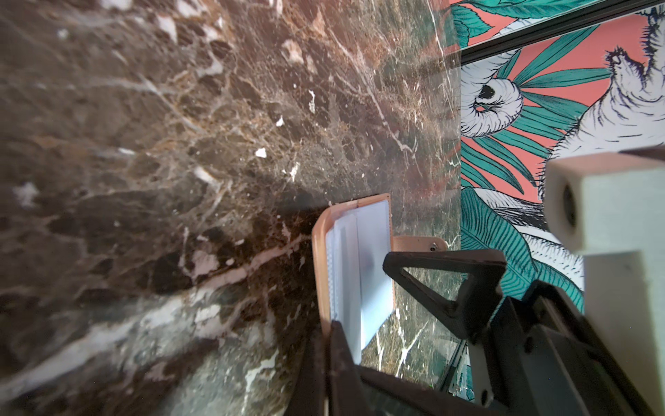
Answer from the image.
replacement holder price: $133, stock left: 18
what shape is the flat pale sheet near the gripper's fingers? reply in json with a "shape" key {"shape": "rectangle"}
Which one is more distant from the lens: point (346, 355) or the tan card holder at (319, 259)? The tan card holder at (319, 259) lies farther out.
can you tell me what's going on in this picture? a black gripper is reaching toward a small holder with pale sheets in it on a shiny veined surface, with a colorful mural of animals and leaves off to the side.
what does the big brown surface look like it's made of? polished marble or similar stone
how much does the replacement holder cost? $133
Please determine how far apart the tan card holder at (319, 259) and point (346, 199) are. In centimetres, please. The distance is about 7.5 centimetres.
